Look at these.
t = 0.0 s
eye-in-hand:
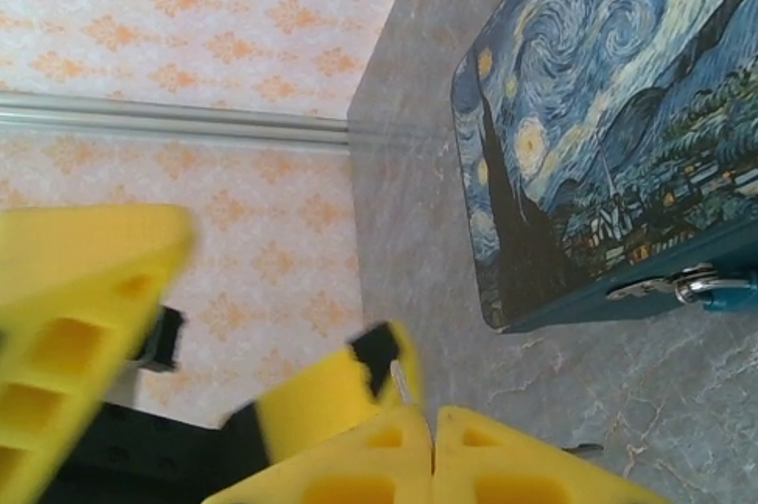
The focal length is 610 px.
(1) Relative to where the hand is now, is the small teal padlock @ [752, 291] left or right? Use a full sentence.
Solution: For alignment with the small teal padlock @ [752, 291], the direction of travel is right.
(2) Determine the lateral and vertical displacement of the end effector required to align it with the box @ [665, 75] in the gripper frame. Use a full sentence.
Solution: In the wrist camera view, aligning the jaws with the box @ [665, 75] takes a move of 6.1 cm right and 3.4 cm up.
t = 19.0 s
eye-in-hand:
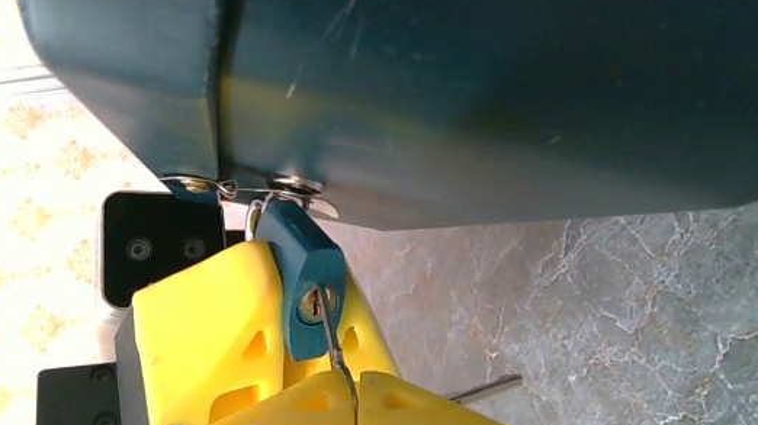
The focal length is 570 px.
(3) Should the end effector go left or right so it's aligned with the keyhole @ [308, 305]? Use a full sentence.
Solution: Aligning the TCP with the keyhole @ [308, 305] requires a shift to the left.
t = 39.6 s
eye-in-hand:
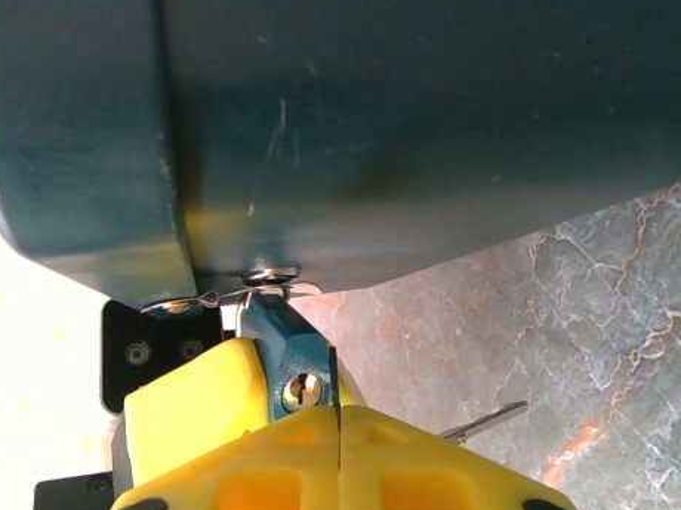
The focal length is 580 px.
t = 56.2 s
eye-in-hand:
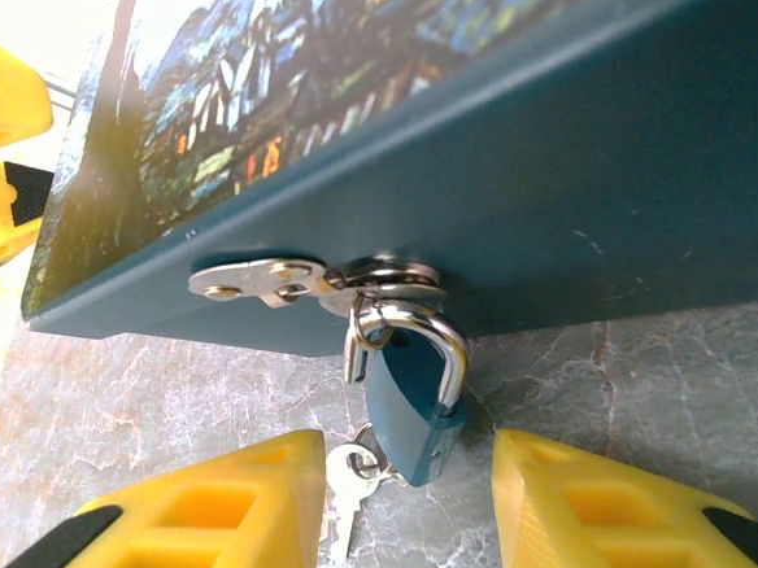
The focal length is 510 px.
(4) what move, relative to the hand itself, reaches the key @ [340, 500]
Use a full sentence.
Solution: The hand-frame displacement from the fingertips to the key @ [340, 500] is 1.9 cm left, 4.3 cm down and 2.5 cm forward.
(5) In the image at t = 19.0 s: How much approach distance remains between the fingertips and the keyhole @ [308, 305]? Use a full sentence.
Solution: The gripper's remaining advance to be level with the keyhole @ [308, 305] is 1.9 cm.
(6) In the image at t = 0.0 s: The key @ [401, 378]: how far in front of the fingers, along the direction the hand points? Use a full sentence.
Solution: The along-axis distance from the fingertips to the key @ [401, 378] works out to 5.4 cm.
